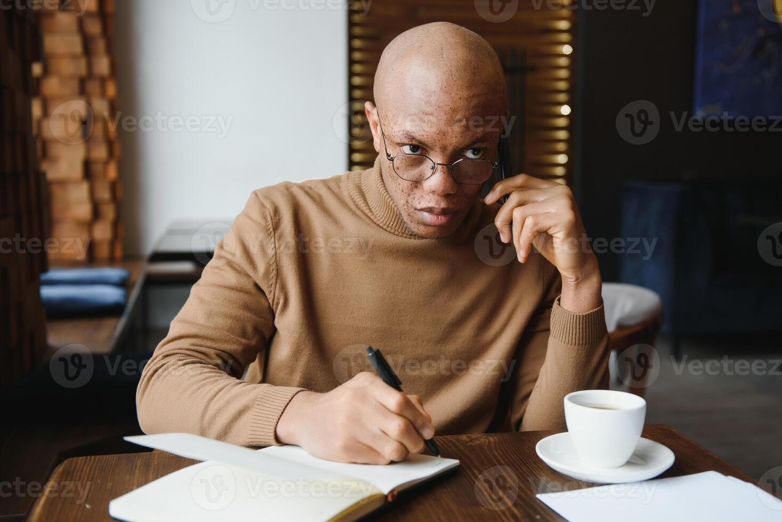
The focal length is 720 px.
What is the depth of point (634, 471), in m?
0.804
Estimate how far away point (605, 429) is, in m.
0.782
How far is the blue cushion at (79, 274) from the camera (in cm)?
294.3
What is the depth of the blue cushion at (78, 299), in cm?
244.9
